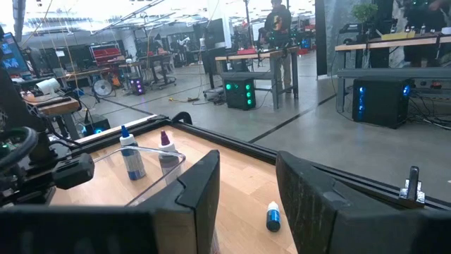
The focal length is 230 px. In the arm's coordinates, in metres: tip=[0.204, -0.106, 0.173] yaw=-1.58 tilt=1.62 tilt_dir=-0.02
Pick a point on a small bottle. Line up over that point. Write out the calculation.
Small bottle: at (273, 215)
Where the gripper would land: below the image
Offset right in the image ≈ 0.029 m
Offset up in the image ≈ 0.158 m
Image right, in the arm's axes = (cos(yaw), sin(yaw)) = (cos(-1.58), sin(-1.58)) = (-0.009, -1.000)
Image up, in the arm's axes = (-sin(yaw), cos(yaw)) = (1.000, -0.009)
Move = offset right × image right + offset up × image up = 0.029 × (-0.009, -1.000) + 0.158 × (1.000, -0.009) = (0.158, -0.030) m
New position = tip + move = (0.204, -0.106) + (0.158, -0.030) = (0.362, -0.136) m
Length of the move = √(0.158² + (-0.030)²) = 0.161 m
Lined up already (within 0.02 m)? 0.161 ≥ 0.02, so no
